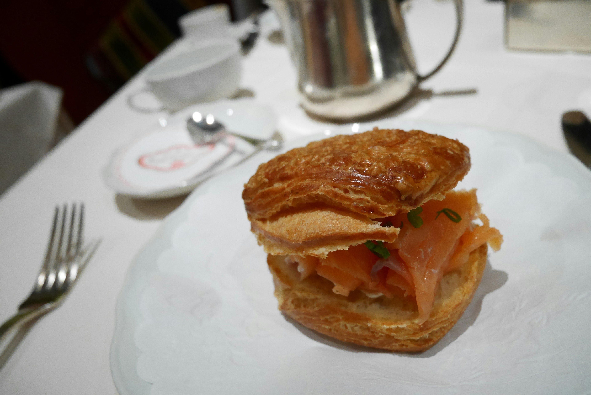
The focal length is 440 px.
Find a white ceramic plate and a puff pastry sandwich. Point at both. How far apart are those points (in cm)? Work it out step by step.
White ceramic plate: pixel (181, 155), depth ≈ 30.8 cm
Puff pastry sandwich: pixel (372, 236), depth ≈ 16.9 cm
Gap across the image ≈ 11.7 cm
Depth gap = 30.8 - 16.9 = 13.9 cm
Straight-line distance = sqrt(gap across the image^2 + depth gap^2) = sqrt(11.7^2 + 13.9^2) = 18.2 cm
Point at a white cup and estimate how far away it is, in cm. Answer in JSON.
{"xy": [194, 76], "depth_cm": 36.0}
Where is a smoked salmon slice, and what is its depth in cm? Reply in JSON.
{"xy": [411, 253], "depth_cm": 18.0}
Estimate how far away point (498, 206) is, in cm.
21.0
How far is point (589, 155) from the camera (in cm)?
21.5
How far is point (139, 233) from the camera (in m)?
0.266
